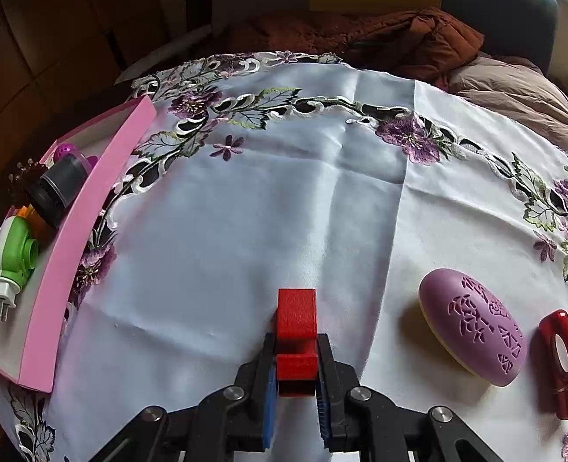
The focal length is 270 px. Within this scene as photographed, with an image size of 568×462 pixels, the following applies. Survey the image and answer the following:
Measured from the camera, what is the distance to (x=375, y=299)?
0.130m

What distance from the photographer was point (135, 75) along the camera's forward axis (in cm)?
58.7

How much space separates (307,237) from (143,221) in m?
0.118

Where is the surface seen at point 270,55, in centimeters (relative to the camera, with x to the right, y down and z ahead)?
(-2.2, -25.6, 32.5)

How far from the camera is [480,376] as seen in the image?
0.089 m

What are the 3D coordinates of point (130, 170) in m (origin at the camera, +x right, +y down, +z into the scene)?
(-0.142, -0.061, 0.216)

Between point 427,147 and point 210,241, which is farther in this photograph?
point 427,147

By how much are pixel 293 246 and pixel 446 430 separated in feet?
0.393

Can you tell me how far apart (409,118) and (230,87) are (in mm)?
200

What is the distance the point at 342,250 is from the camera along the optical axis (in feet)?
0.486

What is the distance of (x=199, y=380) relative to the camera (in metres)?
0.112

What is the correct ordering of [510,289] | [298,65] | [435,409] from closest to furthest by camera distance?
1. [435,409]
2. [510,289]
3. [298,65]

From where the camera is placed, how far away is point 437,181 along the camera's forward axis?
0.175 m

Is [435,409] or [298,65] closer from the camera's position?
[435,409]

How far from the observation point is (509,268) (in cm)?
13.1

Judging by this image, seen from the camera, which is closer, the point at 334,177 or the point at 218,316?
the point at 218,316

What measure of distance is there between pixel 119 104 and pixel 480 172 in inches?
19.70

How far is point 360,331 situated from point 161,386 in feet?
0.351

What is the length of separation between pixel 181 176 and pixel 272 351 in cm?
15.3

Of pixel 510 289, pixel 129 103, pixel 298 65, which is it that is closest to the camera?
pixel 510 289

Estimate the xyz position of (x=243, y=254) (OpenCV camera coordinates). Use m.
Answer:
(-0.023, 0.013, 0.151)

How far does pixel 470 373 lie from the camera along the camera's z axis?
0.100m

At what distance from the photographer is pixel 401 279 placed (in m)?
0.135
